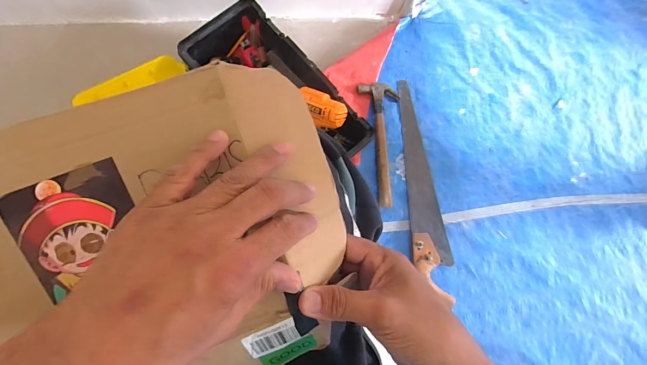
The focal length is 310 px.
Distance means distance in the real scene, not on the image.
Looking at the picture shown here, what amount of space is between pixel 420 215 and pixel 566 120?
1.638 feet

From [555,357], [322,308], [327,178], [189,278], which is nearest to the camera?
[189,278]

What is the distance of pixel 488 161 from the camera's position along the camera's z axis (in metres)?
0.787

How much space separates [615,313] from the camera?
2.508ft

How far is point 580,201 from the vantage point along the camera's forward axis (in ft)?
2.657

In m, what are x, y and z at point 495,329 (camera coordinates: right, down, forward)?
(0.408, 0.348, 0.731)

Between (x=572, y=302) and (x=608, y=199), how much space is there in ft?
0.941

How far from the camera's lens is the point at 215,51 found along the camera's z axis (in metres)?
0.720

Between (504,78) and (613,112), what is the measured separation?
0.325m

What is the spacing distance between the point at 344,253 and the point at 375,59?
24.76 inches

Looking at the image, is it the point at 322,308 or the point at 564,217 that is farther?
the point at 564,217

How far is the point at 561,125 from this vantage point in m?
0.832

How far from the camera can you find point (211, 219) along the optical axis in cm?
18.3

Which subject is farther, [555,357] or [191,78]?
[555,357]

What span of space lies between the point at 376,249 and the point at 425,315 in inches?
2.62

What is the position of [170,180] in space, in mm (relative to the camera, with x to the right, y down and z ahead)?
(-95, -2, 190)

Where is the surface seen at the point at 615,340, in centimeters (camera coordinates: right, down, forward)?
(71.9, 38.9, 75.7)

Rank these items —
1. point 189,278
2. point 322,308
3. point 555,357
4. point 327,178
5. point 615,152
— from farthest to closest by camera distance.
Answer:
1. point 615,152
2. point 555,357
3. point 327,178
4. point 322,308
5. point 189,278

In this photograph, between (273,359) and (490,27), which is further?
(490,27)

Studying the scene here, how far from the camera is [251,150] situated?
229 mm

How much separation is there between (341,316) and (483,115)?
759 millimetres

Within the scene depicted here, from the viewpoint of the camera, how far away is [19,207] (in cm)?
20.6

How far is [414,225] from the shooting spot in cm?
75.5
